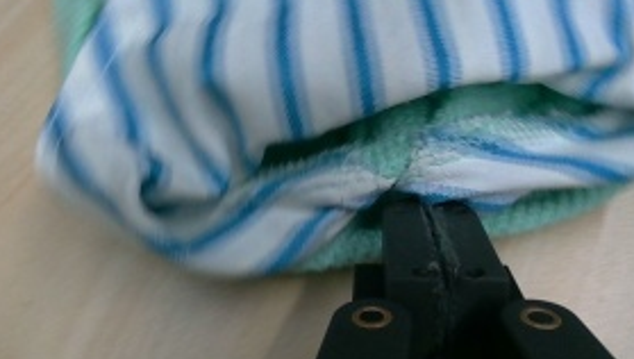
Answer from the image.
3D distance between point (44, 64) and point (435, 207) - 11 cm
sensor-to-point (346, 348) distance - 6 cm
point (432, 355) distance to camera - 7 cm
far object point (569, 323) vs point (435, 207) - point (435, 207)
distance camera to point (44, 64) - 14 cm
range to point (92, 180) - 9 cm
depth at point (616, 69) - 8 cm
